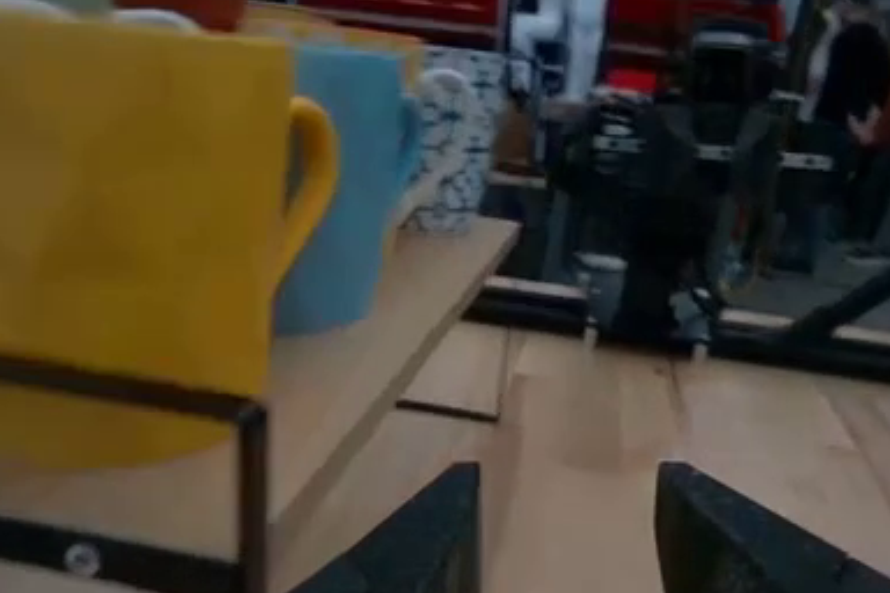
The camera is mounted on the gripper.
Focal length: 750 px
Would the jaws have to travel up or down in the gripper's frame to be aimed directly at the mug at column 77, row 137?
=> up
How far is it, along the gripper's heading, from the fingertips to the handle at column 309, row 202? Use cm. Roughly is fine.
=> approximately 14 cm
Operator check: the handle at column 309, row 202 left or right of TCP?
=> left
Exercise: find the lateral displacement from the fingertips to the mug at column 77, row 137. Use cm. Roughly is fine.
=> 9 cm left
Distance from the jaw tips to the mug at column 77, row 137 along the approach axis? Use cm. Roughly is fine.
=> approximately 5 cm
